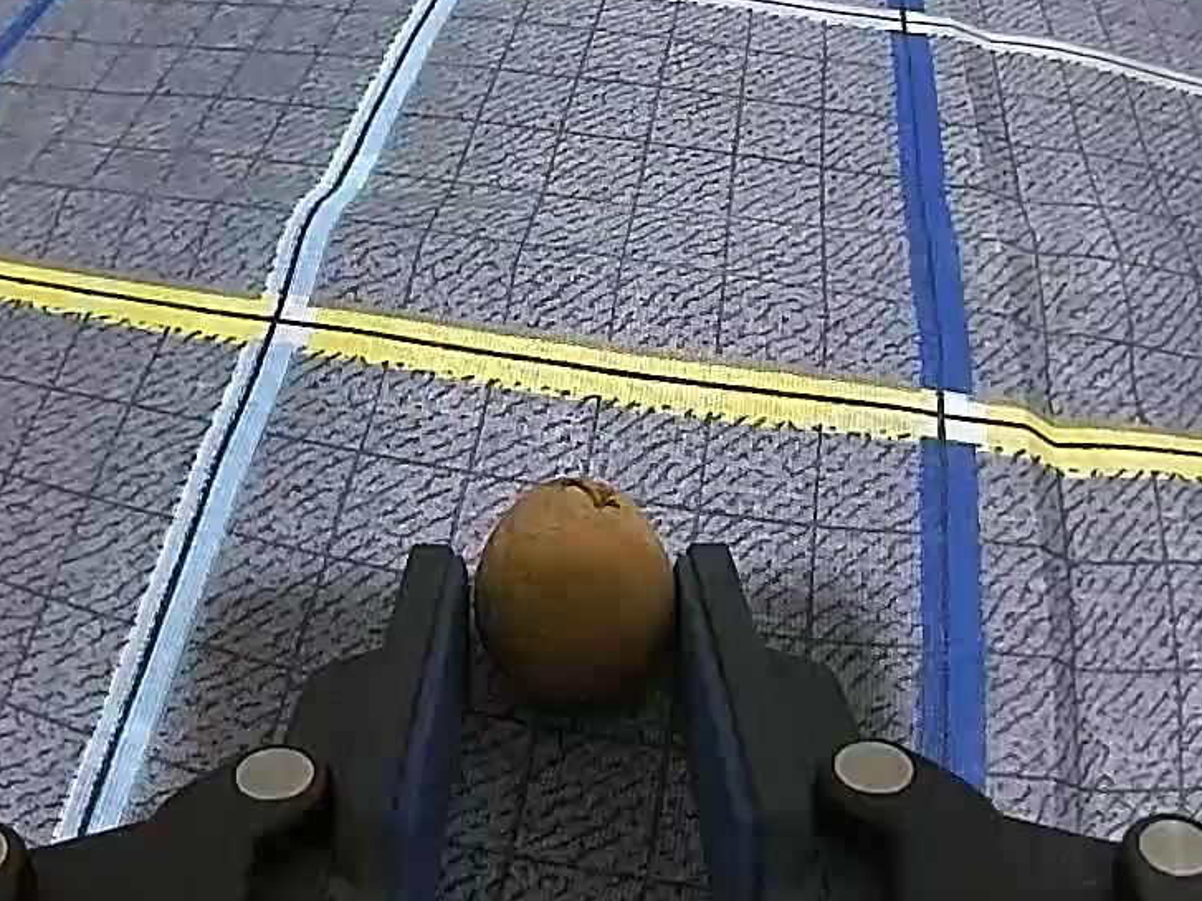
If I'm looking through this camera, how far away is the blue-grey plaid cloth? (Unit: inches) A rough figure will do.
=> About 7 inches.
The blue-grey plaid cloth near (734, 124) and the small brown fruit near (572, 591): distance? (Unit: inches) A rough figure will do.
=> About 4 inches.
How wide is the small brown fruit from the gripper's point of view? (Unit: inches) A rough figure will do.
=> About 1 inch.
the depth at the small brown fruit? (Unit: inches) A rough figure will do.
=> About 4 inches.
